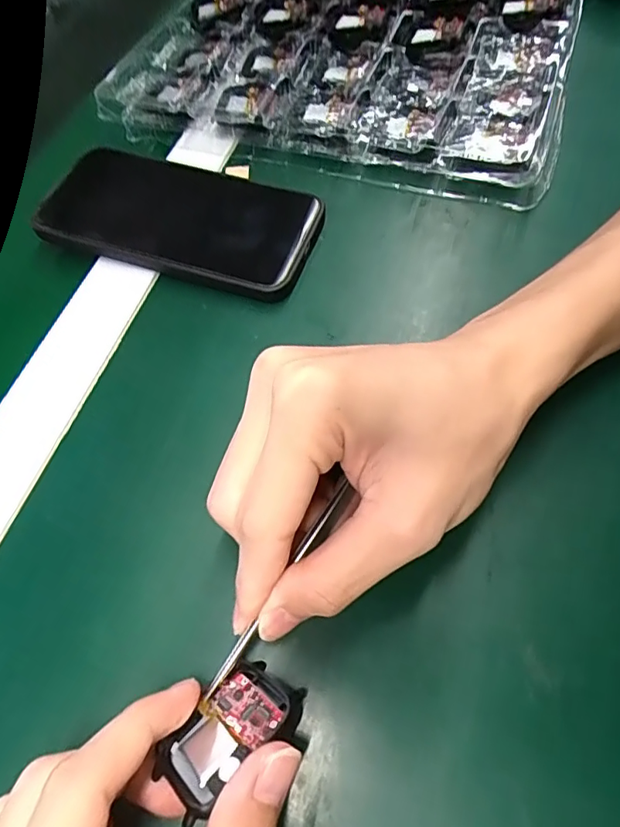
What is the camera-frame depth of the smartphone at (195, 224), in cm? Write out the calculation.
Edges: (54, 188), (307, 257)
Physical size across the view ~ 15.4 cm
Apparent size = sqrt((307 - 54)**2 + (257 - 188)**2) = 262 px
Focal length ~ 520 px
Depth = focal length * physical size / apparent size = 520 * 15.4 / 262 = 30.6 cm
